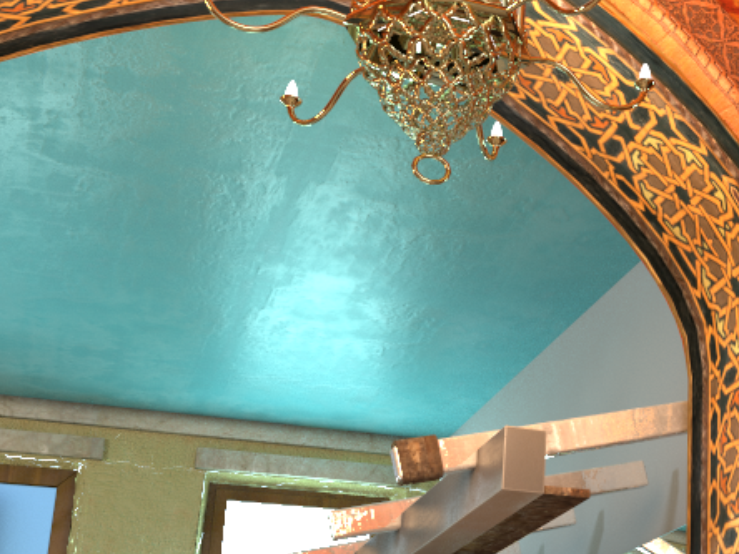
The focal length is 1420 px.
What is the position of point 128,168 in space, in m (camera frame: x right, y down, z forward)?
(-1.22, -0.55, 8.09)

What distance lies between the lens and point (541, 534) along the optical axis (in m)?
9.71

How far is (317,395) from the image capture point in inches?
461

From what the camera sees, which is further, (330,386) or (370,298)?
(330,386)

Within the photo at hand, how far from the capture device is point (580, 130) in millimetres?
6055

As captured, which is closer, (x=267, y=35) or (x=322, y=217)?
(x=267, y=35)

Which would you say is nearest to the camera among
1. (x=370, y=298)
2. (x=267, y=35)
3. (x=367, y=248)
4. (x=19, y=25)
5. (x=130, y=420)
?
(x=19, y=25)

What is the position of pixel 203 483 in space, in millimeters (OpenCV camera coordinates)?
(-1302, 1720, 12321)

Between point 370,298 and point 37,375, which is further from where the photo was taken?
point 37,375

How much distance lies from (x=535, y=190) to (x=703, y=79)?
263 cm

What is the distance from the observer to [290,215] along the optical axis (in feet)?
27.8

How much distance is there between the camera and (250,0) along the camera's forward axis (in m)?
6.18

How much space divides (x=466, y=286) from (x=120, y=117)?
2.63 metres

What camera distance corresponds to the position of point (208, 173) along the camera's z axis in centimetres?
806

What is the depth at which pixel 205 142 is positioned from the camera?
304 inches

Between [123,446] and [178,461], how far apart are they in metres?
0.44

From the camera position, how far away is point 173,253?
915 cm

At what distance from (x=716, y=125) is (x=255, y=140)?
292 centimetres

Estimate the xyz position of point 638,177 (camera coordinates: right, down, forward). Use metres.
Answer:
(1.11, -0.43, 5.98)

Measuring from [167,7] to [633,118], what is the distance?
1874 mm

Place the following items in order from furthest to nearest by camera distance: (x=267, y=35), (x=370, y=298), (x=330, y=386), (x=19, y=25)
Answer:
(x=330, y=386), (x=370, y=298), (x=267, y=35), (x=19, y=25)

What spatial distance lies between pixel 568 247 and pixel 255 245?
185cm

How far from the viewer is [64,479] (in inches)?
481
